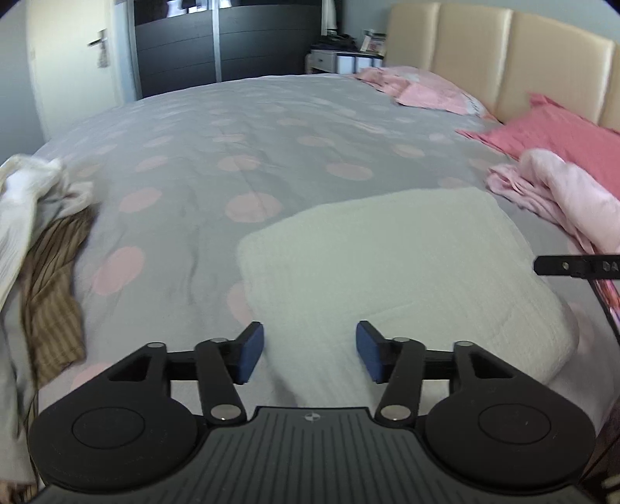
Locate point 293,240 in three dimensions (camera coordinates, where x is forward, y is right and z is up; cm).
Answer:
(22.1, -1.5, 1.4)

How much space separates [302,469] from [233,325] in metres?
0.203

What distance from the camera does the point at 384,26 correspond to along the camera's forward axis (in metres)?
1.508

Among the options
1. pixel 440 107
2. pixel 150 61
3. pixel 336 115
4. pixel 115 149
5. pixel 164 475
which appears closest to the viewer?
pixel 164 475

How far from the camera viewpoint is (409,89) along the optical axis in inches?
36.36

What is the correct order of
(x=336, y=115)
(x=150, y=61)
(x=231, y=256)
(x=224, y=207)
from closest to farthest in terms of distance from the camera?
(x=231, y=256) < (x=224, y=207) < (x=336, y=115) < (x=150, y=61)

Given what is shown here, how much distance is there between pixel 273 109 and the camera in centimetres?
76.0

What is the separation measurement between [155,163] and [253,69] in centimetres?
208.1

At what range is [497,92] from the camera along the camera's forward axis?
2.891ft

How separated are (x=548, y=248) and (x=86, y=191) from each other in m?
0.704

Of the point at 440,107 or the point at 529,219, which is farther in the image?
the point at 440,107

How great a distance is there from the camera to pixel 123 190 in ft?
1.333

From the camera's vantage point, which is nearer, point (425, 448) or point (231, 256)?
point (425, 448)

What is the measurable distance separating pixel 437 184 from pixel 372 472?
47.4 centimetres

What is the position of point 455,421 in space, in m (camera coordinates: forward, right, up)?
(0.053, 0.032, -0.037)

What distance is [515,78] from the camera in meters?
0.765

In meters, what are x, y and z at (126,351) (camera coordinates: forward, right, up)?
(0.205, -0.162, -0.080)

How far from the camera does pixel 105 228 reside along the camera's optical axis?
0.328 metres

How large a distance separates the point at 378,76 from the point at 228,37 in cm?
150.3

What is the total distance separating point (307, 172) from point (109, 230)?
0.311 m

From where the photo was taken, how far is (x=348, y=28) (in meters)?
1.898

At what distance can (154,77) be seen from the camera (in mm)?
1760

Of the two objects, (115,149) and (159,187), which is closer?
(159,187)
